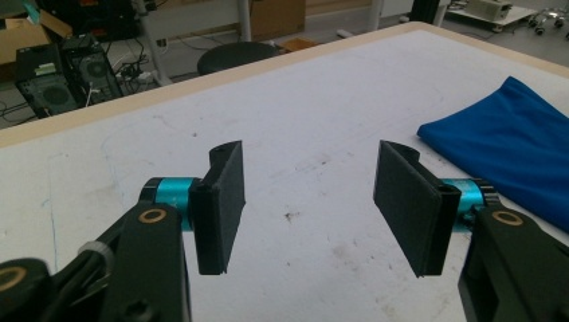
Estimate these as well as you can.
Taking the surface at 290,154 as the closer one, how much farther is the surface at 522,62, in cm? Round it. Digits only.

17

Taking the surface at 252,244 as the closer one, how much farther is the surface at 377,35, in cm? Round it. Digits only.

34

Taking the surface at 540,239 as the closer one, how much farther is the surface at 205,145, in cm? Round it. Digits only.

26

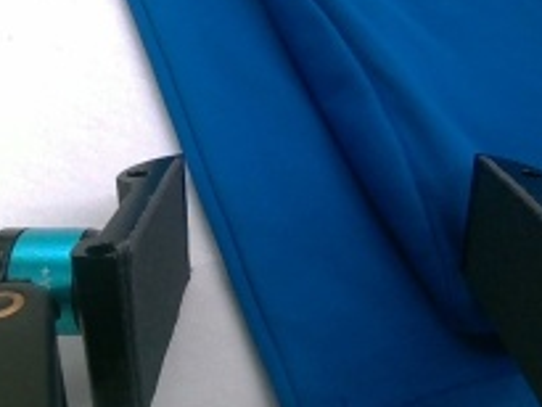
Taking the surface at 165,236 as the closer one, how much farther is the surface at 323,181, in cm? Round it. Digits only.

3

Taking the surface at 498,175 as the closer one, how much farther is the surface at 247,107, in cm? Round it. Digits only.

3

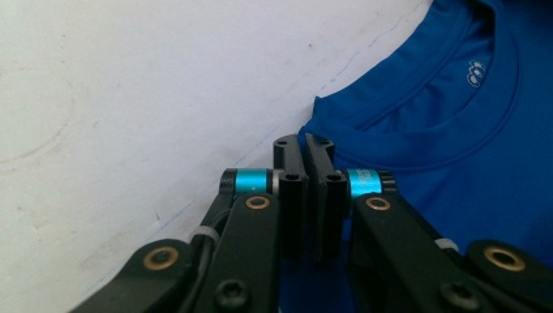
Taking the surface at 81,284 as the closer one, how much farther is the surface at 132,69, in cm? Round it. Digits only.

4

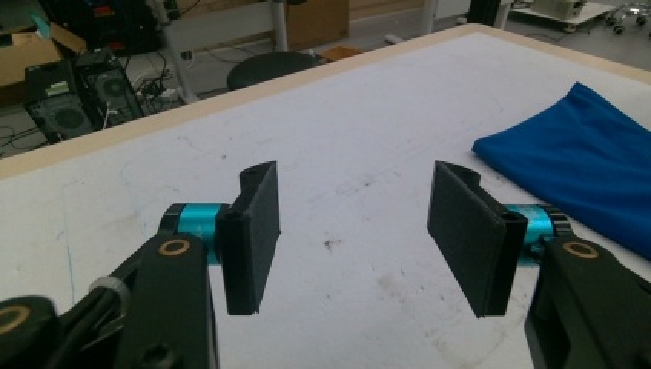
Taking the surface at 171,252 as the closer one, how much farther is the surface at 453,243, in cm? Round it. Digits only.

3

